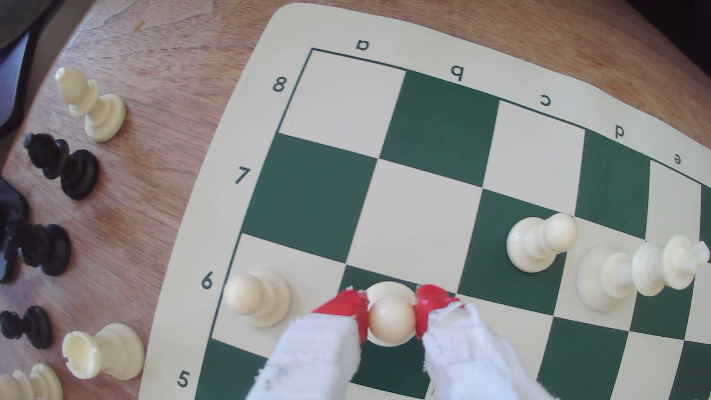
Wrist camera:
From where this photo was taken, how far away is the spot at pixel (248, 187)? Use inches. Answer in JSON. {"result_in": 6.0}
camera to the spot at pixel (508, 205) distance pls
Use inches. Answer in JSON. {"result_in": 6.1}
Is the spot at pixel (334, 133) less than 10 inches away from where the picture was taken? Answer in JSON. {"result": true}
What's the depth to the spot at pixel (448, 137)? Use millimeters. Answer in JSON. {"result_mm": 159}
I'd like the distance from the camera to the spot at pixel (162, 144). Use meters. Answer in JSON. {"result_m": 0.156}
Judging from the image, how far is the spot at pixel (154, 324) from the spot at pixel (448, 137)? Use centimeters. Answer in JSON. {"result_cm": 12.5}
